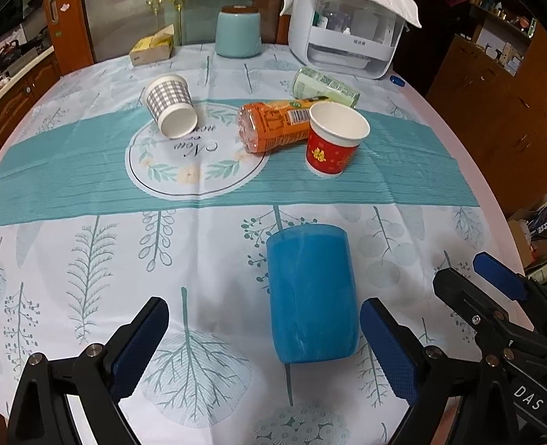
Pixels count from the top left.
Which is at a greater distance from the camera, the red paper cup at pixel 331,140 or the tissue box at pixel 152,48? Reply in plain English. The more distant is the tissue box.
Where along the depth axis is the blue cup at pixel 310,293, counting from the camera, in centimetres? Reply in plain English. About 16 centimetres from the camera.
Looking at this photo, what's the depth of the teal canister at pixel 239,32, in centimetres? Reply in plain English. The depth is 42 centimetres.
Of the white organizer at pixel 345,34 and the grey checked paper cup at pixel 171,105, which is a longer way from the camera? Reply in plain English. The white organizer sits farther back.
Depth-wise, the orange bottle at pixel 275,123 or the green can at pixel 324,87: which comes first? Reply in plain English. It looks like the orange bottle is nearer.
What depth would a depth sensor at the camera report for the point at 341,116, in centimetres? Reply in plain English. Its depth is about 26 centimetres.
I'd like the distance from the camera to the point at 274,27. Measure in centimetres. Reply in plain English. Approximately 56 centimetres.
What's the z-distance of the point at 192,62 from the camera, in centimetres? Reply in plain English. 45 centimetres.
